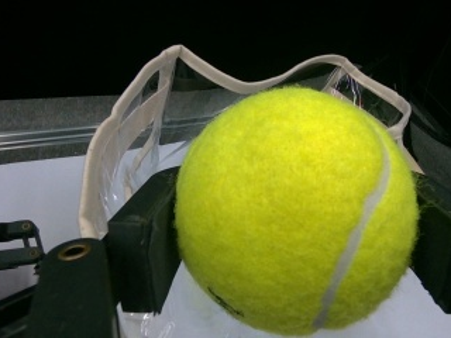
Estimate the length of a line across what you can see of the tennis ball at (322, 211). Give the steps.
Physical size ≈ 4.9 cm
Endpoints: (176, 211), (417, 211)
Size in pixels = 417 - 176 = 241 px
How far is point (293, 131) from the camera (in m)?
0.053
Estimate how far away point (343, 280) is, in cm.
5.1
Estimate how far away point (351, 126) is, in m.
0.056
